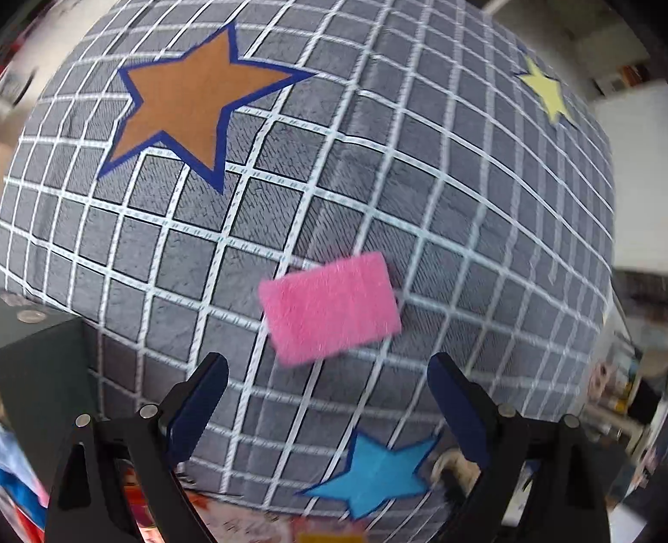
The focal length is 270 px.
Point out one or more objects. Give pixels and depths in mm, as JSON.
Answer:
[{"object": "grey checked table", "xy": [463, 196], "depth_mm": 163}, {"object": "pink rectangular foam sponge", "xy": [330, 306], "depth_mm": 132}]

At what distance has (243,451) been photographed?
0.15 m

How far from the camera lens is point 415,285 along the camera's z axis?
0.16 meters

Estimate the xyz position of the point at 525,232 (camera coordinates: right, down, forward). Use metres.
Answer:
(0.159, -0.034, 0.175)

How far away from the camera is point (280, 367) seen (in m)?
0.15

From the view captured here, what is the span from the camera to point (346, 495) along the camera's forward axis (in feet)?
0.54

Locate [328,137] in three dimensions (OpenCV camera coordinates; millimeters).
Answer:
(-3, -81, 145)

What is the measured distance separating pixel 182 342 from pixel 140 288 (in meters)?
0.04

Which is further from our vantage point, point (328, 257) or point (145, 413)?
point (328, 257)

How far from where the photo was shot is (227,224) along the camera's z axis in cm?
14.0

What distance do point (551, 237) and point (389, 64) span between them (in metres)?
0.20

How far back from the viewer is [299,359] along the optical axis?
13.1 cm

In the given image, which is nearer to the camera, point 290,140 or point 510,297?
point 290,140

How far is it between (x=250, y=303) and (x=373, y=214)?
0.09 meters

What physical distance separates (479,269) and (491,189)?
6.3cm

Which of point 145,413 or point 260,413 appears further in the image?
point 260,413

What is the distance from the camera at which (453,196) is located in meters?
0.16

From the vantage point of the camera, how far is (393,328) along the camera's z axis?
13.9 centimetres
